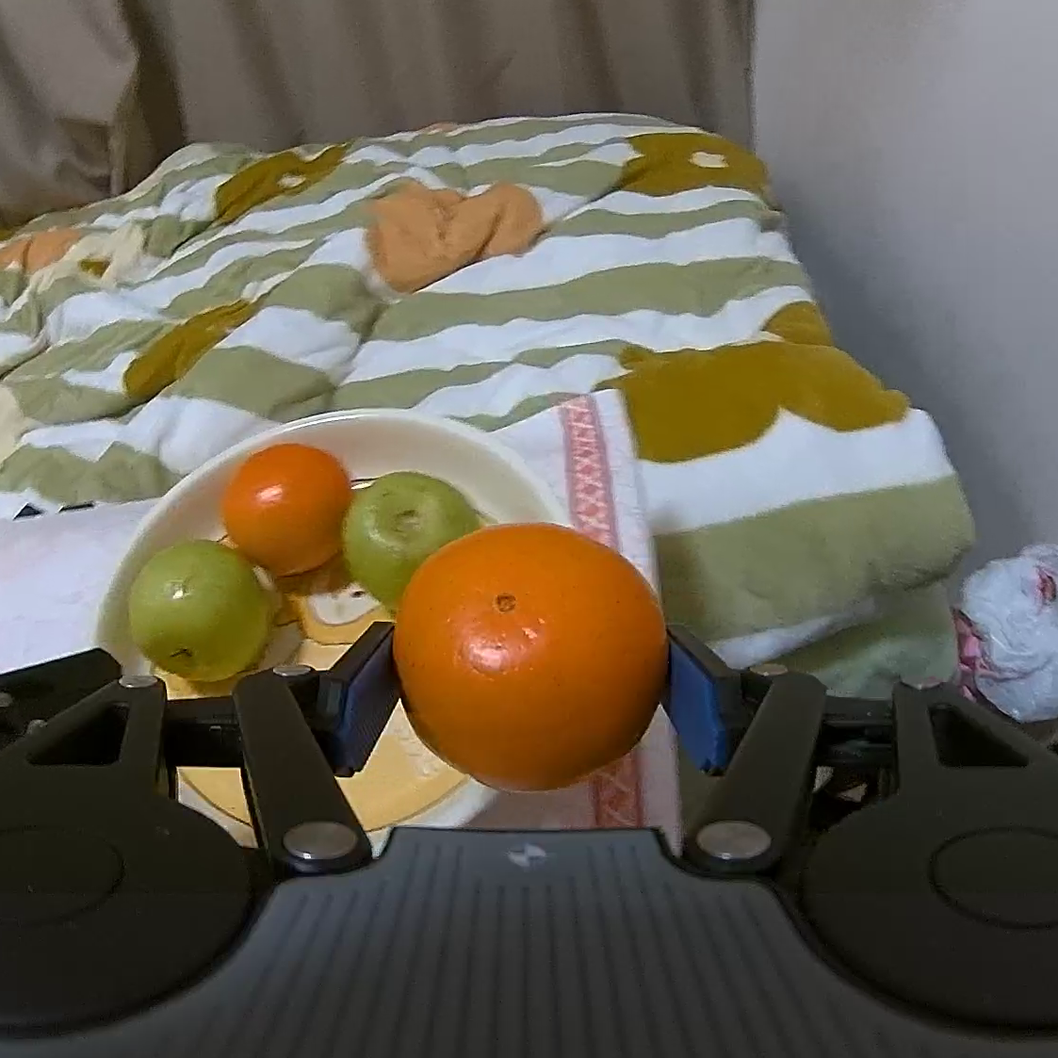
**Tell me the distance between the camera and the bowl. (in centimetres)**
~22 cm

**How wide should I open the fingers to get around the orange located at [527, 632]? (in centimetres)**
~5 cm

